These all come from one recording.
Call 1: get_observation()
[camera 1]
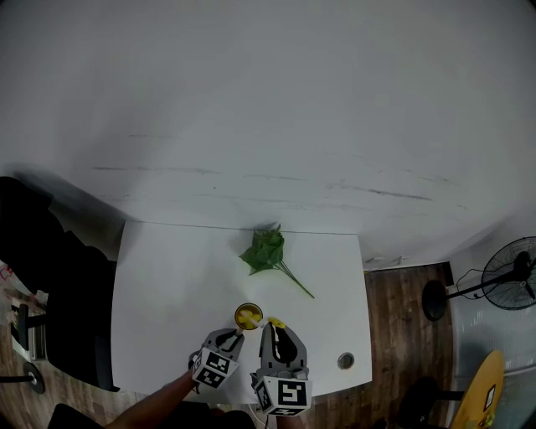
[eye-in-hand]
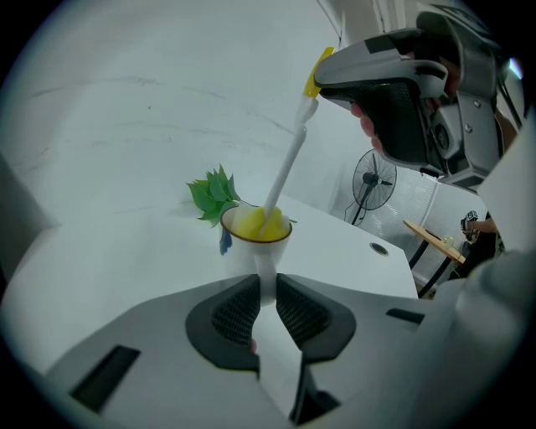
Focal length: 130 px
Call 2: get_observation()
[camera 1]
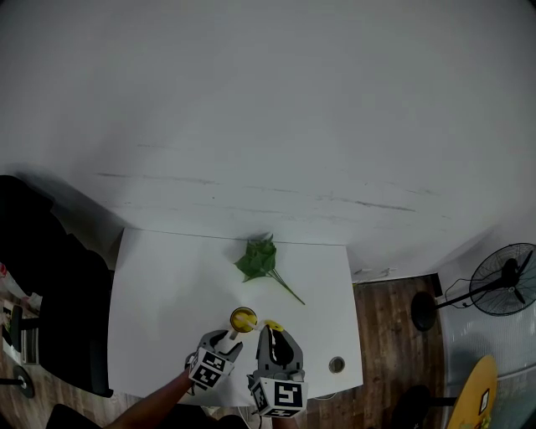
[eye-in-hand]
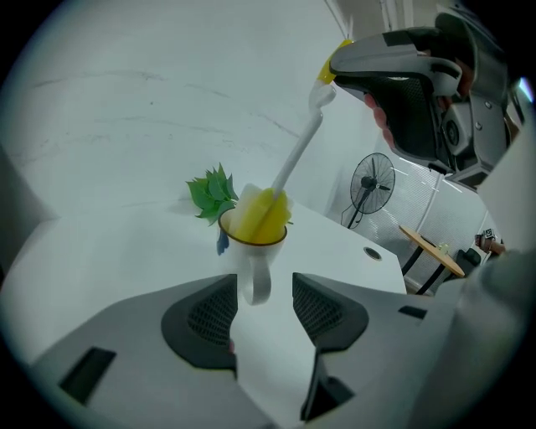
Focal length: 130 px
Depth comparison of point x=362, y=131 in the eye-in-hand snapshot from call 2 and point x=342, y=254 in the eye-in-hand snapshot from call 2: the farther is point x=362, y=131 in the eye-in-hand snapshot from call 2.
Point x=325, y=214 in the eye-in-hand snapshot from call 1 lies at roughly 0.517 m from the camera.
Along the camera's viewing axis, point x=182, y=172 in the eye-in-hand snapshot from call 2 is 0.312 m out.
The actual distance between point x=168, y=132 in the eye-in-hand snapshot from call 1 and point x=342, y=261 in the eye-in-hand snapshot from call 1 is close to 0.521 m.
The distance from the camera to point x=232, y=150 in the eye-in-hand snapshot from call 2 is 0.391 m.
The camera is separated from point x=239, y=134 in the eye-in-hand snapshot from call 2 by 0.376 m.
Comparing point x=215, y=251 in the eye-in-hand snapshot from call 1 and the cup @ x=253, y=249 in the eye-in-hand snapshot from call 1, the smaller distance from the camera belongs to the cup @ x=253, y=249 in the eye-in-hand snapshot from call 1.
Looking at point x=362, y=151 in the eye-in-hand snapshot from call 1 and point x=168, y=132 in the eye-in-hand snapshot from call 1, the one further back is point x=362, y=151 in the eye-in-hand snapshot from call 1.
